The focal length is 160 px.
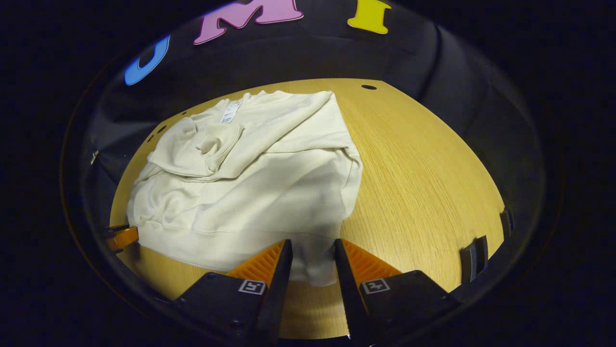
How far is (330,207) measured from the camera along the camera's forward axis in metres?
0.161

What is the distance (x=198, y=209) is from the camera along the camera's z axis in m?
0.164

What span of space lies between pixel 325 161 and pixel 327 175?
28 mm

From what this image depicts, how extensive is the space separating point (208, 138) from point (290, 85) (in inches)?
16.59

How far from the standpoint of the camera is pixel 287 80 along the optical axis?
19.53 inches

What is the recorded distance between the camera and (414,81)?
1.474 feet

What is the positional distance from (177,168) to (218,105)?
32.6 centimetres

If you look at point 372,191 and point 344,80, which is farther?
point 344,80

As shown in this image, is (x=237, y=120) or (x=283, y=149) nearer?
(x=283, y=149)

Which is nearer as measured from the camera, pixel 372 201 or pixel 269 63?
pixel 372 201

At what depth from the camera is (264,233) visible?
14.8 centimetres

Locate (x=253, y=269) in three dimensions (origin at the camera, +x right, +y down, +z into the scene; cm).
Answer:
(-3.9, 7.3, 8.5)

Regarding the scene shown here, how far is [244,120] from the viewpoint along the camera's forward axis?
30.6cm

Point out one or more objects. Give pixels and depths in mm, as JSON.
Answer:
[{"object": "white label", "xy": [229, 112], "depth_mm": 350}, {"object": "folded sleeves", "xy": [202, 149], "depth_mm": 193}, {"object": "table", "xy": [424, 173], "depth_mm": 187}]

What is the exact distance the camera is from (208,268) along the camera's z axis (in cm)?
12.0

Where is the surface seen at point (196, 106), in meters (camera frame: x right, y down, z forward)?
(-0.497, -0.359, 0.473)

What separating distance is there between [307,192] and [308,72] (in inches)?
22.46

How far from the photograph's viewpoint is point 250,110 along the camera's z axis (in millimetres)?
340
